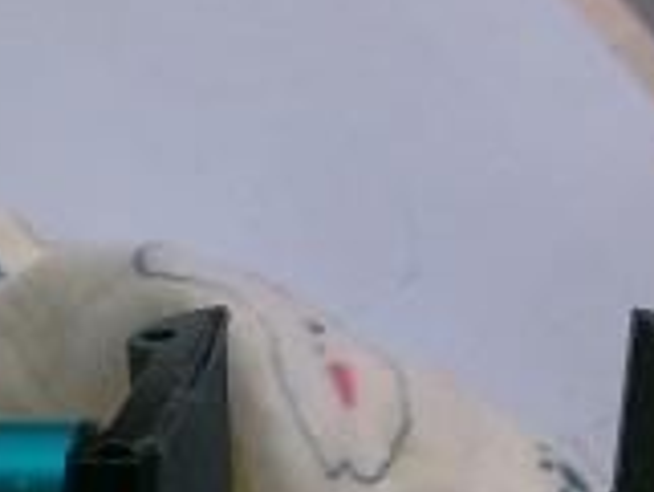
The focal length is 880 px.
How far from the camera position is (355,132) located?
0.29 meters

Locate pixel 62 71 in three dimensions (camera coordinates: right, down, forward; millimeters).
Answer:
(-72, -47, 247)

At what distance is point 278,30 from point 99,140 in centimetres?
9.4

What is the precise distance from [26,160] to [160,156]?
3.7cm

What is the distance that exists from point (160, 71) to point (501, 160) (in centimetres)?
12.8

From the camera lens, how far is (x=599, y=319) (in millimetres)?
293

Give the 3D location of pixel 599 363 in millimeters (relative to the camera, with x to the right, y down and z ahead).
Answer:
(87, 38, 279)

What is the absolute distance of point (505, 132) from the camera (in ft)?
1.11

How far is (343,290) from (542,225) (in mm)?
99

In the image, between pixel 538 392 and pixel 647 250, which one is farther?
pixel 647 250

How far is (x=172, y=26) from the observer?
0.28 m

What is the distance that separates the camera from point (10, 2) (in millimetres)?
254

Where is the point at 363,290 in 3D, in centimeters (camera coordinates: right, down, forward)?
(1.0, 1.3, 24.8)

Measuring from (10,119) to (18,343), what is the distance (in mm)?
76

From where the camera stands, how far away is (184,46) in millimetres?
279

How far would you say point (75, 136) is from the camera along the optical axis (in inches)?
9.23

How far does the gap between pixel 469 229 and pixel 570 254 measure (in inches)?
1.73

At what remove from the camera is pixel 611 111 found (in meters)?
0.39

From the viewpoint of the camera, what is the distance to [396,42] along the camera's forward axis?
13.33 inches
